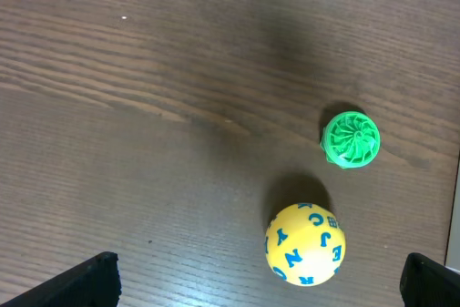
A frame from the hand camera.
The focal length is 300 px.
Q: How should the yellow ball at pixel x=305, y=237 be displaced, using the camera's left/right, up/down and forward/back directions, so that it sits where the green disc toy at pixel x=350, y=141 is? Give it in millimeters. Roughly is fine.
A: Right: 47 mm / up: 74 mm / forward: 45 mm
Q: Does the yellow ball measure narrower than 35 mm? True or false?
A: False
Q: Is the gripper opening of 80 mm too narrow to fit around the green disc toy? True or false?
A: False
